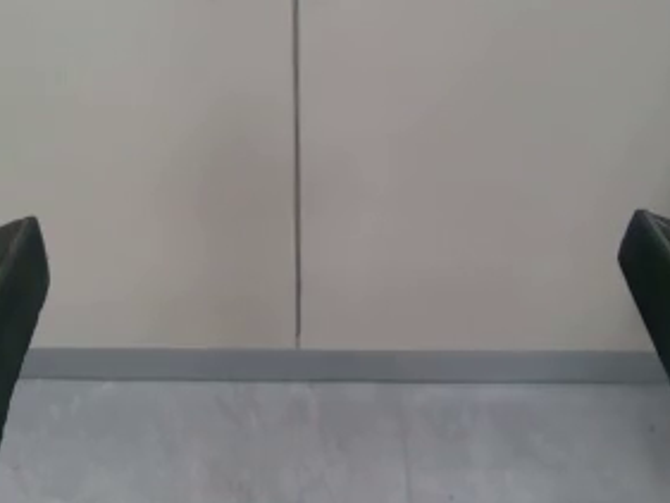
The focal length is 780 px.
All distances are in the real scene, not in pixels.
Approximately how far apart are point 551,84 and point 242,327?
0.434 meters

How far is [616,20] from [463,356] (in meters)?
0.465

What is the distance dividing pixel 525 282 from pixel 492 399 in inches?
8.35

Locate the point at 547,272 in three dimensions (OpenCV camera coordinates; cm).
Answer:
(23.6, 2.4, 87.4)

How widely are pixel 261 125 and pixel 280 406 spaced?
411 millimetres

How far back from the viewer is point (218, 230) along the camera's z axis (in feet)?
2.657

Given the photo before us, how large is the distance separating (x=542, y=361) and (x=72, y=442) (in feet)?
2.003

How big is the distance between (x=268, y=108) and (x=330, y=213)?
5.44 inches

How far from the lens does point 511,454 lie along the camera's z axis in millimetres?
960

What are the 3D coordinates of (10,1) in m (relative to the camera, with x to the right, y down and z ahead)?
(-0.275, -0.213, 0.640)

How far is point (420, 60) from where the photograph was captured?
699 mm

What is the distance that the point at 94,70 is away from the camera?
2.247 ft

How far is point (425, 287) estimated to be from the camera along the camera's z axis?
2.883ft

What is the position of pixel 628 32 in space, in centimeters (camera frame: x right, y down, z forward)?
(25.6, -19.2, 69.2)

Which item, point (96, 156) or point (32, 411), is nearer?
point (96, 156)

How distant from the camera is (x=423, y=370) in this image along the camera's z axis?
1026 millimetres

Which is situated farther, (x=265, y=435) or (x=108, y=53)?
(x=265, y=435)

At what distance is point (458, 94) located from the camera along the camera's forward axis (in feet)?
2.368

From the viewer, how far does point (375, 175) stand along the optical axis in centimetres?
77.6

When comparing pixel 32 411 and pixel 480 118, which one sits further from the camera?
pixel 32 411

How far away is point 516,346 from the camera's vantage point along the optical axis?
0.951 m
